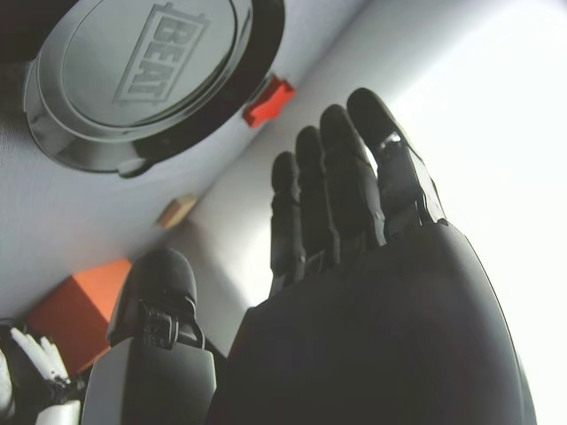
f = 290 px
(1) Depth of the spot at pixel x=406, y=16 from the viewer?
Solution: 29.3 centimetres
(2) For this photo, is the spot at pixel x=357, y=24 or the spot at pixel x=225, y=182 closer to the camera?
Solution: the spot at pixel x=357, y=24
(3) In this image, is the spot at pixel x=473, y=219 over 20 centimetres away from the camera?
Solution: yes
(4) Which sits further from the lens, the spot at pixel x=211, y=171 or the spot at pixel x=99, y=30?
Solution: the spot at pixel x=211, y=171
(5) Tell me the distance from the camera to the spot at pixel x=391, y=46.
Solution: 31.2 centimetres
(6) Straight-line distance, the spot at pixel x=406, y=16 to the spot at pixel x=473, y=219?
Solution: 24.7 centimetres
